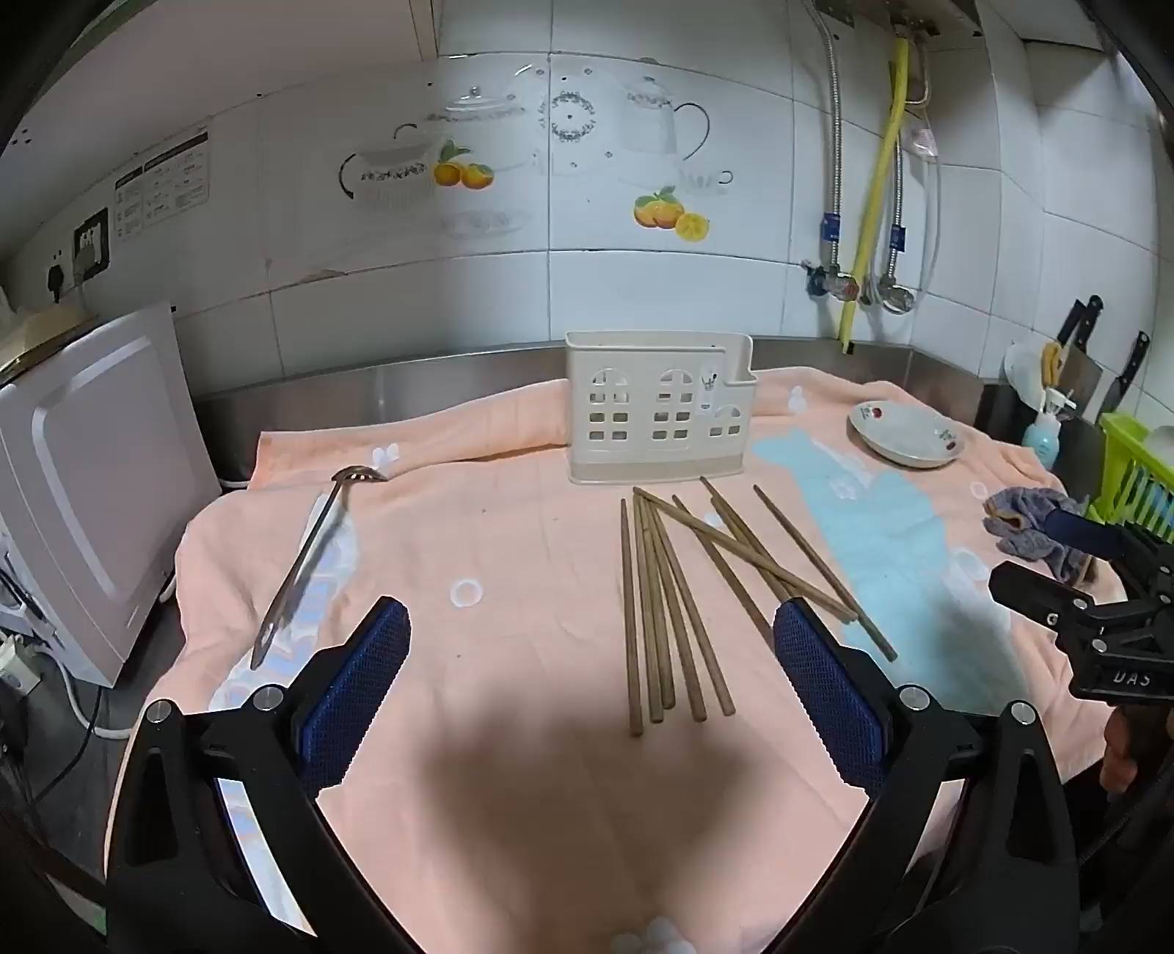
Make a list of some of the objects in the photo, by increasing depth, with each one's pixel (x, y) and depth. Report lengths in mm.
- wooden chopstick: [726, 705]; 238 mm
- metal ladle: [269, 625]; 266 mm
- wooden chopstick: [663, 660]; 270 mm
- wooden chopstick: [801, 588]; 319 mm
- wooden chopstick: [661, 542]; 375 mm
- wooden chopstick: [737, 528]; 390 mm
- white plastic basket: [646, 406]; 420 mm
- yellow hose: [866, 238]; 504 mm
- white plate: [910, 436]; 546 mm

